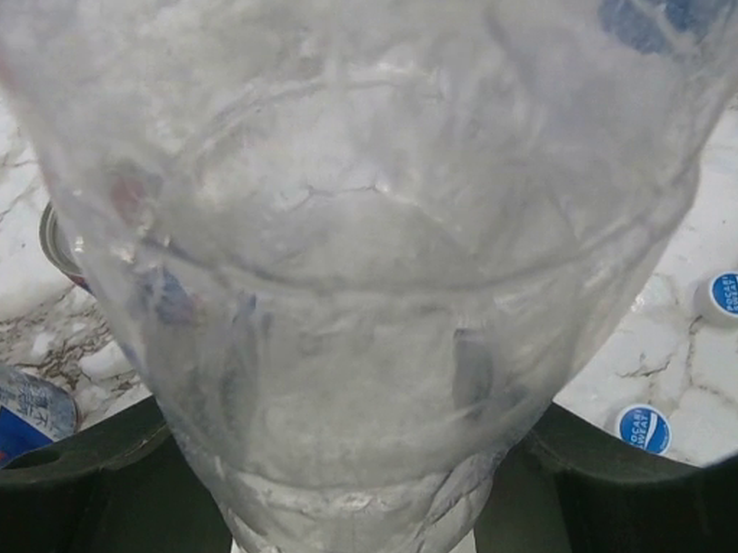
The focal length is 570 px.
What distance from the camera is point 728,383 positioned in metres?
0.300

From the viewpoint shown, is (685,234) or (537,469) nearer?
(537,469)

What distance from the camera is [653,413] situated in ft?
0.930

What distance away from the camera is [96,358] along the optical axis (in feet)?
1.108

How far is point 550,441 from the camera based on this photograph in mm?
82

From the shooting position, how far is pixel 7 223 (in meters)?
0.382

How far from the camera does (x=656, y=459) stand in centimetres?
7.5

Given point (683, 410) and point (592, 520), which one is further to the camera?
point (683, 410)

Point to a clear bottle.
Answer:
(348, 220)

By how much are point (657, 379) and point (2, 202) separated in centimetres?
43.2

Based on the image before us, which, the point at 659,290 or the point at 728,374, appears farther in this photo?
the point at 659,290

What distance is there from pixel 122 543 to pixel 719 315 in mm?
324

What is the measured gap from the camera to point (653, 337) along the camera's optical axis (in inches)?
12.37

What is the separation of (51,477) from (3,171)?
41.3cm

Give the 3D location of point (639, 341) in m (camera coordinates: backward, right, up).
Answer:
(-0.314, 0.152, -0.037)

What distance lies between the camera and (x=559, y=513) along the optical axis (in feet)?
0.209

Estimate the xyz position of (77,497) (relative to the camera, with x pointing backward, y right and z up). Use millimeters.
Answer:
(-62, -32, -24)

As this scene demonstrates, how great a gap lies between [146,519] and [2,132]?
0.433m
